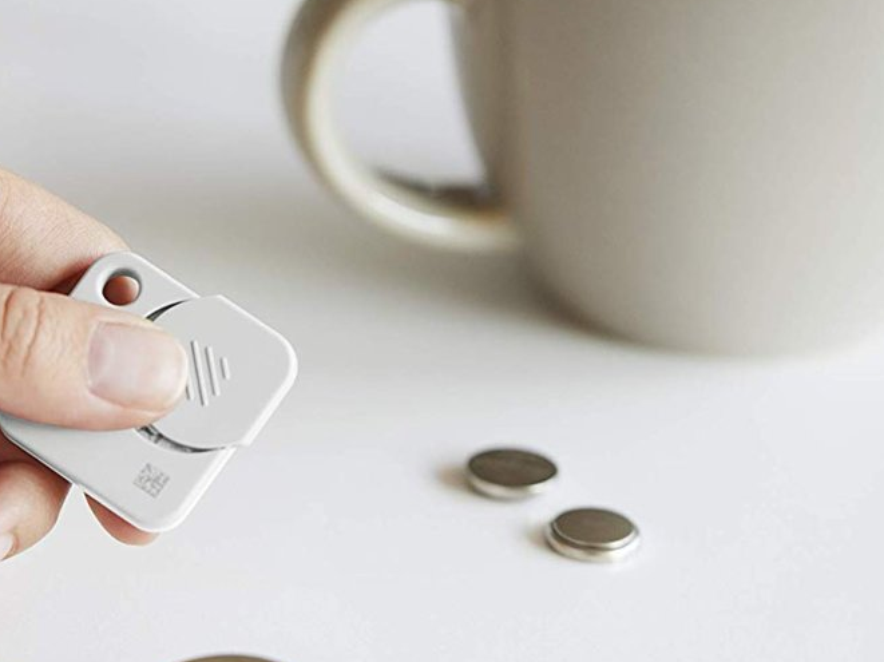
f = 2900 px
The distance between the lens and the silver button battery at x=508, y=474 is 503 mm.
